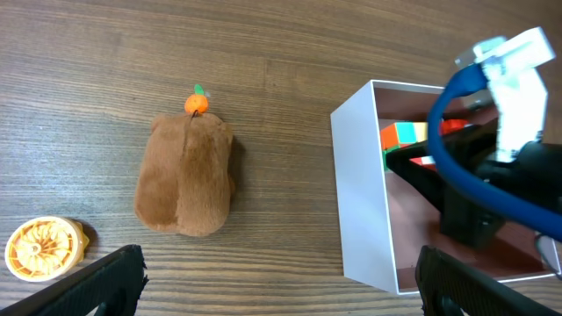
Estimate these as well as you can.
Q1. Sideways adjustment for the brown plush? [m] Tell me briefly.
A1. Maybe 0.070 metres left.

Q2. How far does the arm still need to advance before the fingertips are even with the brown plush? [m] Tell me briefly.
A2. The brown plush: 0.106 metres.

